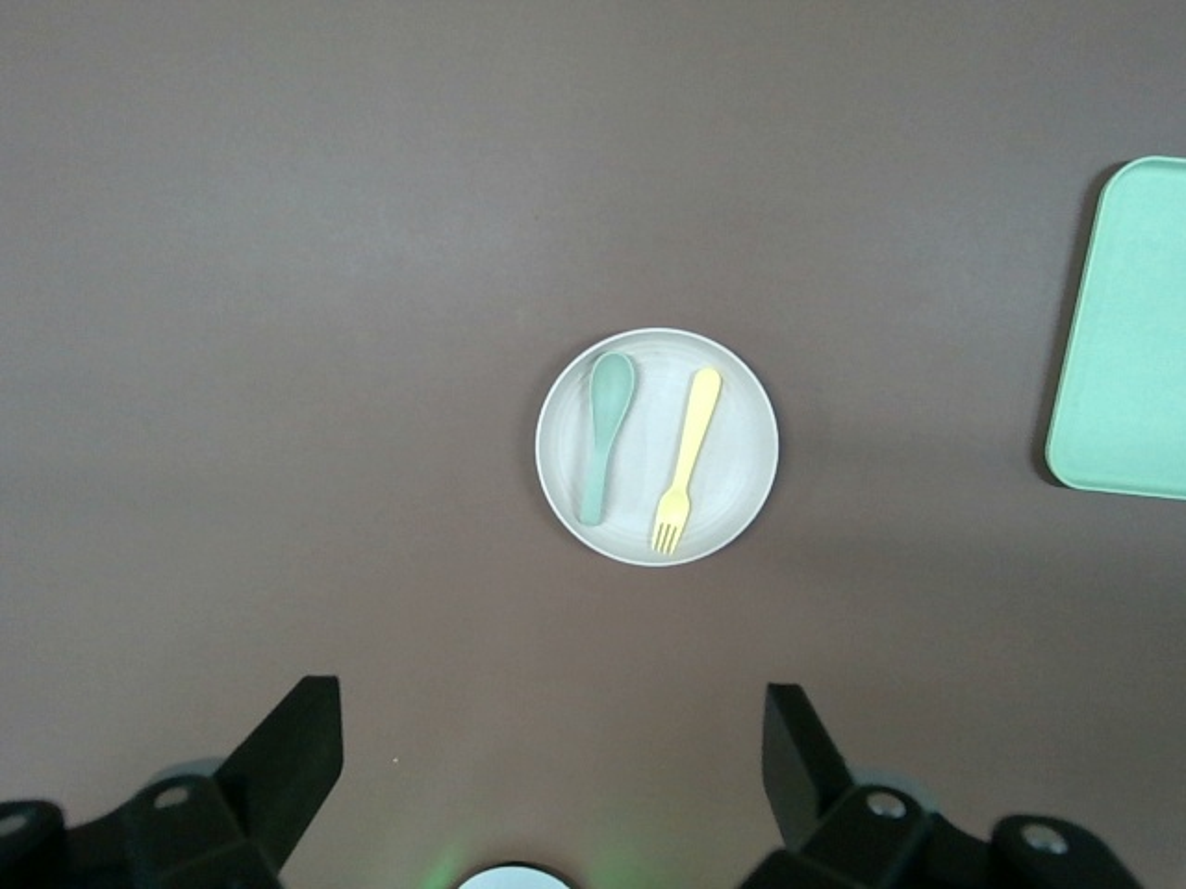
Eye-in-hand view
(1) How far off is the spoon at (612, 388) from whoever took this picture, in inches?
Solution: About 23.5 in.
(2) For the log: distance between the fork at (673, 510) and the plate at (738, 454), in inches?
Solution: About 2.9 in apart.
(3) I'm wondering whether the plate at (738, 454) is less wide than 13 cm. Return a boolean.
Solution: false
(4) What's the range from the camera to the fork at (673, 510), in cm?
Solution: I'd say 61.5 cm.
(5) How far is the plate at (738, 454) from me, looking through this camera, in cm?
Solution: Approximately 61.1 cm.
